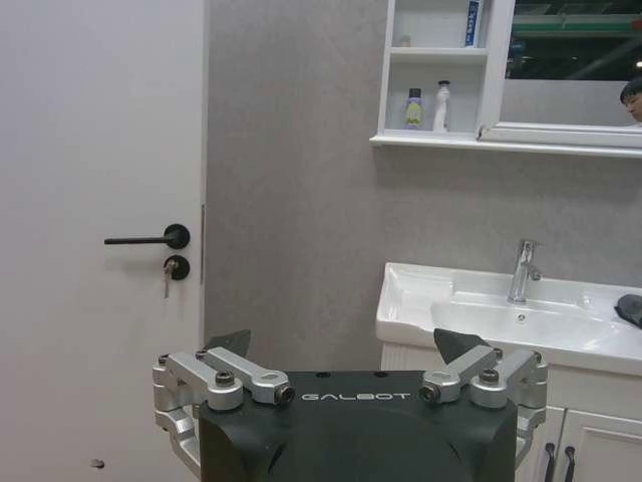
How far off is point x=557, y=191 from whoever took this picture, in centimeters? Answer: 27.5cm
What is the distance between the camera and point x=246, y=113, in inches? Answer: 11.8in
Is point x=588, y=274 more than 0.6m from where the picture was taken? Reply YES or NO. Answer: NO
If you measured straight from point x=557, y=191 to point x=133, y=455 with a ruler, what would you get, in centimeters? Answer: 30.1cm
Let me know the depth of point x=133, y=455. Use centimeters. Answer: 18.1cm
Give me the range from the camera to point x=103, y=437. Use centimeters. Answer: 18.7cm
